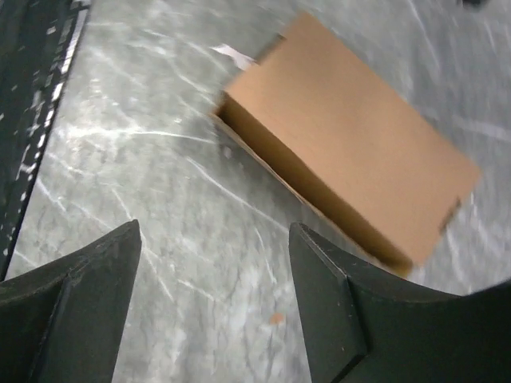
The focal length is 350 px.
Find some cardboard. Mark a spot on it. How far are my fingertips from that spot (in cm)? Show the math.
Where the fingertips would meet: at (214, 233), depth ≈ 14.9 cm
Cardboard: at (317, 117), depth ≈ 24.0 cm
Forward = object depth - fingertip depth = 24.0 - 14.9 = 9.1 cm
Right of the fingertips ≈ 6.7 cm
Down from the fingertips ≈ -6.9 cm
Total distance = √(forward² + right² + down²) = √(9.1² + 6.7² + (-6.9)²) = 13.2 cm
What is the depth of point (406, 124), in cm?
25.1
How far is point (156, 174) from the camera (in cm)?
26.8
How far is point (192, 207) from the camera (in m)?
0.27
